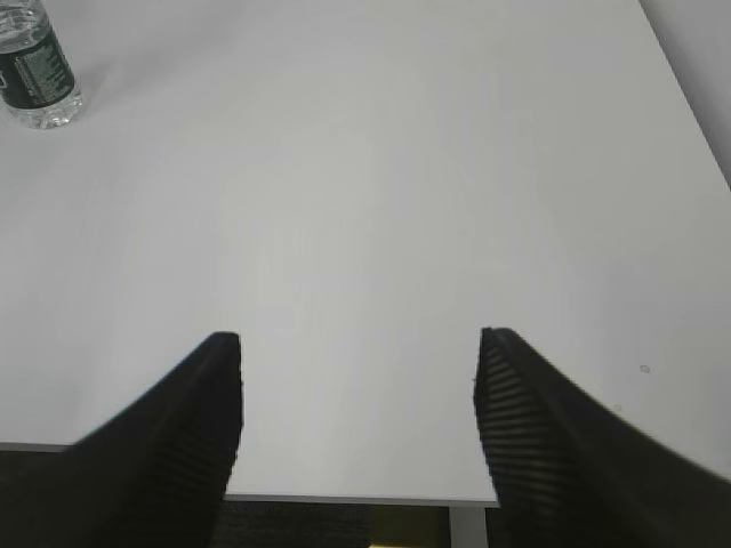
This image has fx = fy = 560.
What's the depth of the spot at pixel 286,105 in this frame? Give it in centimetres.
45.3 centimetres

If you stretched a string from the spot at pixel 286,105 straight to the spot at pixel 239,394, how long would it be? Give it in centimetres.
37.1 centimetres

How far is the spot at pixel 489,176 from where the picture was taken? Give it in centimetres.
41.7 centimetres

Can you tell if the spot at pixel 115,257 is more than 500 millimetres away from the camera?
no

